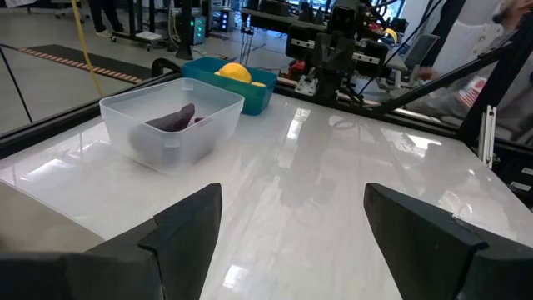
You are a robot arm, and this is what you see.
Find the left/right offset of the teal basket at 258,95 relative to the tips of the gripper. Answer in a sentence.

To be in line with the teal basket at 258,95, the fingertips should slide 3.2 centimeters left.

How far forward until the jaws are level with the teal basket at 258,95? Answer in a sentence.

The axial distance from the jaws to the teal basket at 258,95 is 44.5 centimeters.

